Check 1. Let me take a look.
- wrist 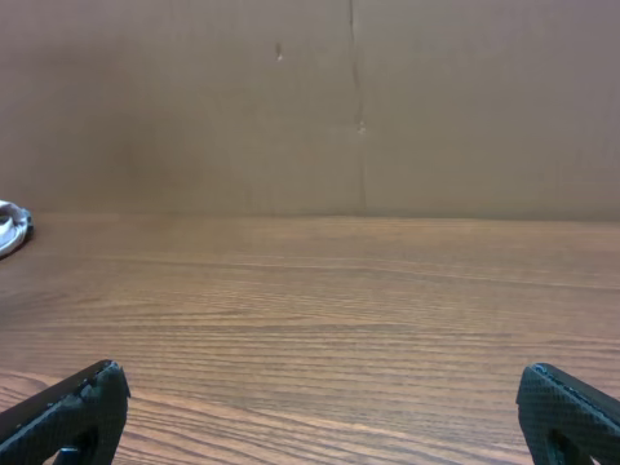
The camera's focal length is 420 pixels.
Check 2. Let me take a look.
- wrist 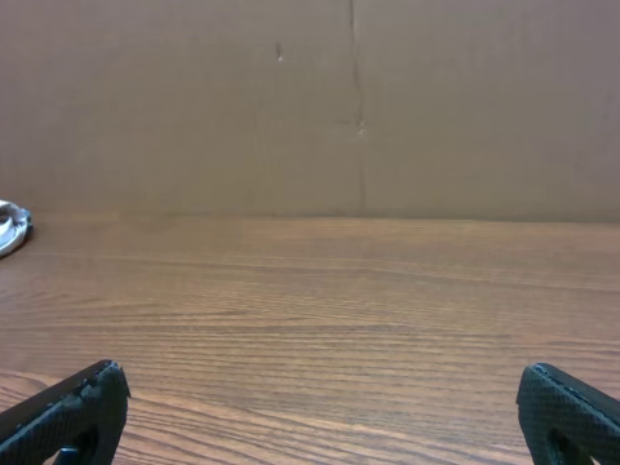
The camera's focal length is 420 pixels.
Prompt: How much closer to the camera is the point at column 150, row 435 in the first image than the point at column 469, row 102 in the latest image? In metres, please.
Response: 0.221

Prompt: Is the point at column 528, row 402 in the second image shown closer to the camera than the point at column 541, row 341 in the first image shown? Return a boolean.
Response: True

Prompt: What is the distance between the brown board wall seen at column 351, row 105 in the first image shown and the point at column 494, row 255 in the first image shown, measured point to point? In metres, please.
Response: 0.271

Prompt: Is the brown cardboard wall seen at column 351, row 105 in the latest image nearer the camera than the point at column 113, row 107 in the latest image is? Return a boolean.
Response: True

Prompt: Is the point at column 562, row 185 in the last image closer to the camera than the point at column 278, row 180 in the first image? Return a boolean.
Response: True

